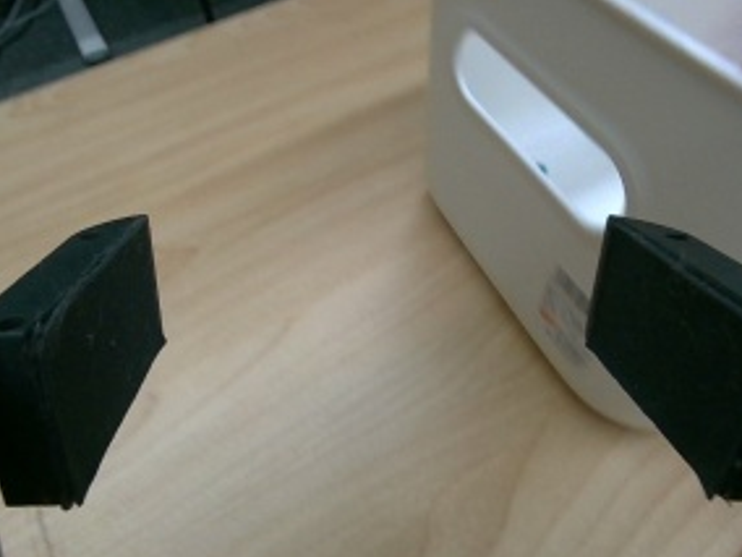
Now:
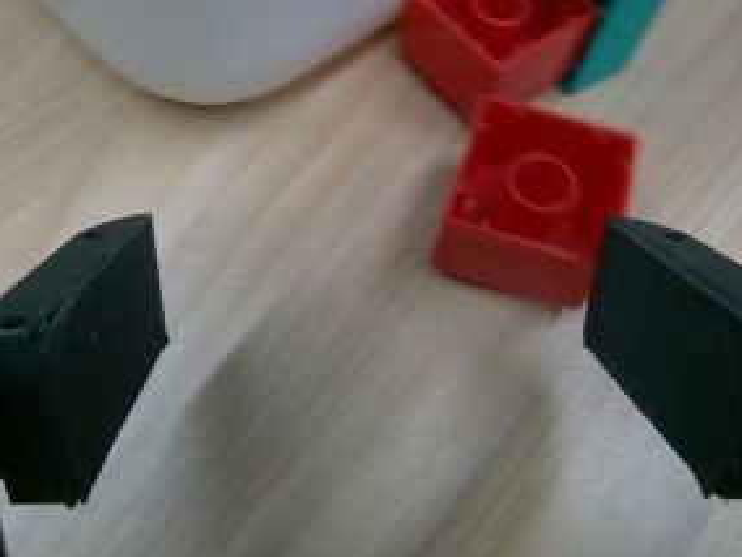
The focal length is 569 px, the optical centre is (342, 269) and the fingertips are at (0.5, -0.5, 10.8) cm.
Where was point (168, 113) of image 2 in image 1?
[584, 414]
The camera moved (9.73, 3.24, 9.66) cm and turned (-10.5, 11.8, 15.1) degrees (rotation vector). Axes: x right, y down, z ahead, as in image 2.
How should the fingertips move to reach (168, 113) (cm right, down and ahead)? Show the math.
In image 1: (584, 414)
Lens distortion: small
Corrected for the turn = (584, 414) rotated by (10.5, -11.8, -15.1) degrees = (466, 255)
Parallax in x = 466 - 168 = 298 px
Pixels from centre = 466 - 342 = 124 px
Depth = (focal length * move right - pixels from centre * move ahead) / parallax = (569 * 9.73 - 124 * 9.66) / 298 = (5536.37 - 1197.84) / 298 = 4338.53 / 298 = 14.6 cm
Right of the camera = (x - centre x) * depth / focal length = (168 - 342) * 14.6 / 569 = -4.5 cm
Down from the camera = (y - centre y) * depth / focal length = (113 - 269) * 14.6 / 569 = -4.0 cm
From the fingertips = (right, down, depth) - fingertips = (-4.5, -4.0, 14.6) - (0.5, -0.5, 10.8) = (-5.0, -3.5, 3.8) cm
If I closed now, would that point be between the fingertips? no
